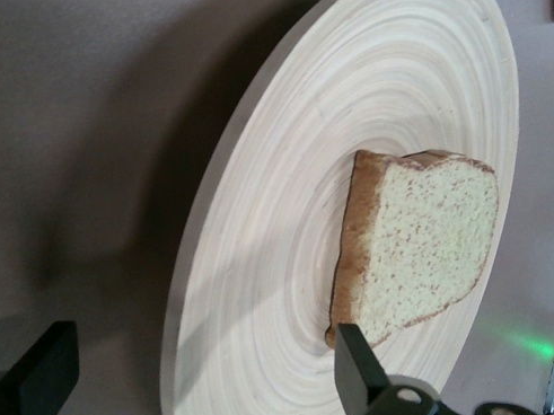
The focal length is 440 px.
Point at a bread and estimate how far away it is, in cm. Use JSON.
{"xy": [422, 210], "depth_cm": 25.7}
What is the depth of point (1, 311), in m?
0.145
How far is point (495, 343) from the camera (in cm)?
57.6
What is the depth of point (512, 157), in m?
0.316
